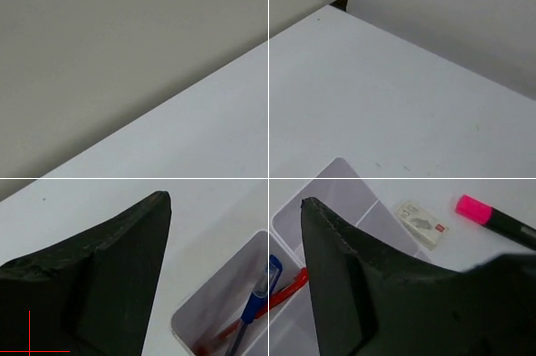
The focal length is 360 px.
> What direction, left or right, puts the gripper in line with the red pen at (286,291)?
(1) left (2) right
2
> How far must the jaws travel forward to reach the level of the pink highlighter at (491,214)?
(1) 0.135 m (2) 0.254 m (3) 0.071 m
1
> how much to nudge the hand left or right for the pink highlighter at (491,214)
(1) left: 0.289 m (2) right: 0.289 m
2
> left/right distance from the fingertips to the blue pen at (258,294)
Right: 0.014 m.
